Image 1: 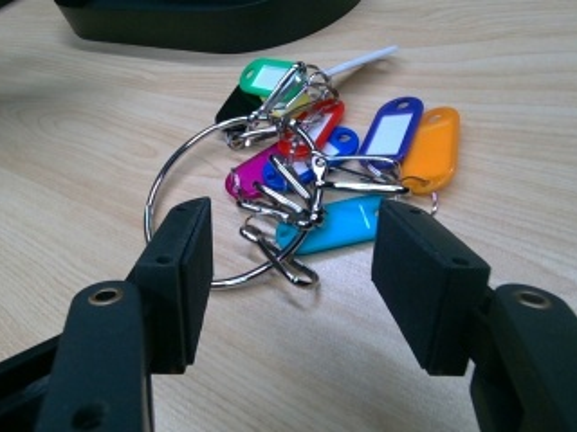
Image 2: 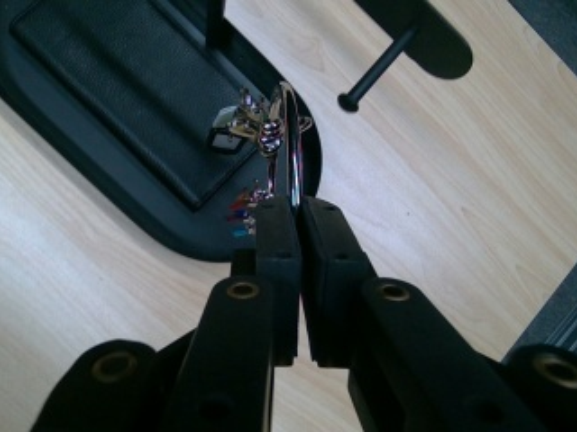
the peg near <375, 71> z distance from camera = 15 cm
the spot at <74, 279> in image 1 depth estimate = 17 cm
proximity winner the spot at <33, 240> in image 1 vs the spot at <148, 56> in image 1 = the spot at <33, 240> in image 1
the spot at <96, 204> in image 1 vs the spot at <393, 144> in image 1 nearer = the spot at <393, 144> in image 1
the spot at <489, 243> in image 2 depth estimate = 37 cm
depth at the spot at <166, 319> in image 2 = 30 cm
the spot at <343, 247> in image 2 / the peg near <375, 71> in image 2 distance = 9 cm
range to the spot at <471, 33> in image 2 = 36 cm
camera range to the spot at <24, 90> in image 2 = 28 cm
